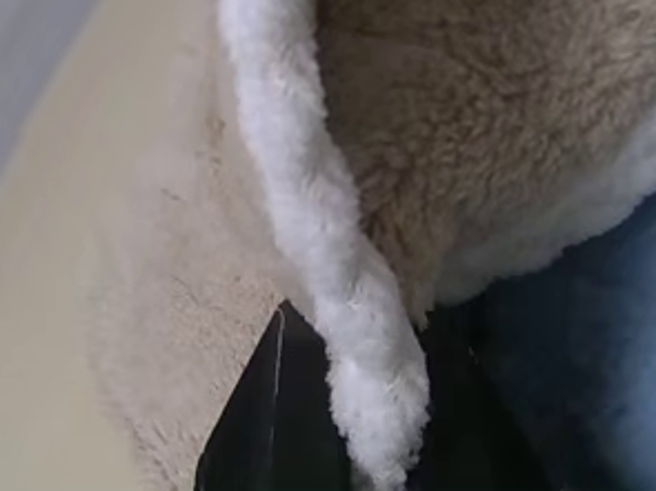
Which is nearest the camera out of the point at (372, 41) and the point at (263, 29)?

the point at (263, 29)

Which is nearest the camera out of the point at (339, 32) and the point at (463, 438)?

the point at (463, 438)

how far between the point at (541, 136) and the point at (372, 41)
Measure in cm.

2.4 centimetres

Where along the depth axis is the point at (390, 196), counting from the camera (cm)?

10.2 centimetres

camera to the point at (541, 136) distance pls
Measure in cm.

10.8 centimetres

